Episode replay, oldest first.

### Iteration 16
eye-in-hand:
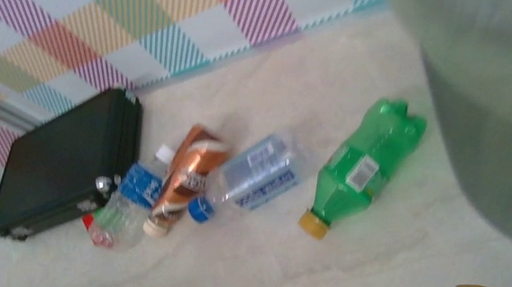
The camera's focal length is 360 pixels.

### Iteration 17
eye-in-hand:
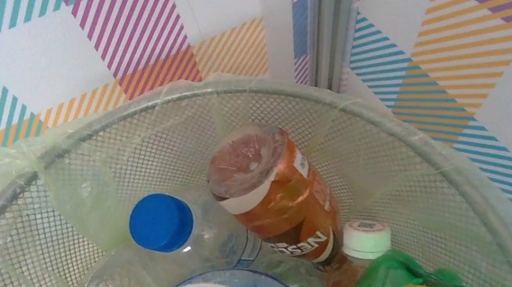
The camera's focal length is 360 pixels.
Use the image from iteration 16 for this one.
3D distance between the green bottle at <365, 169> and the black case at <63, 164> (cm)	48
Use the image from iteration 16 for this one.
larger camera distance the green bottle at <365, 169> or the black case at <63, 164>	black case
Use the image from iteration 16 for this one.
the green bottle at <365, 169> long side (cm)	15
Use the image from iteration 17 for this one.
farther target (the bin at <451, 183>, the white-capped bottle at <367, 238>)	white-capped bottle
